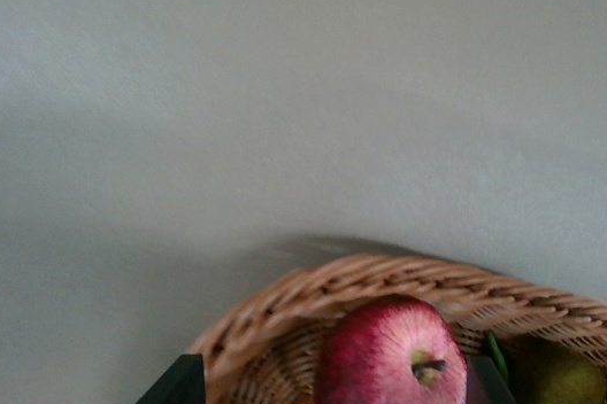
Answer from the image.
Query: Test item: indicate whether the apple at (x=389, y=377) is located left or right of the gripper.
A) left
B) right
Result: B) right
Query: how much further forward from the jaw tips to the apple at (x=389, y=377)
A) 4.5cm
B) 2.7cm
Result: B) 2.7cm
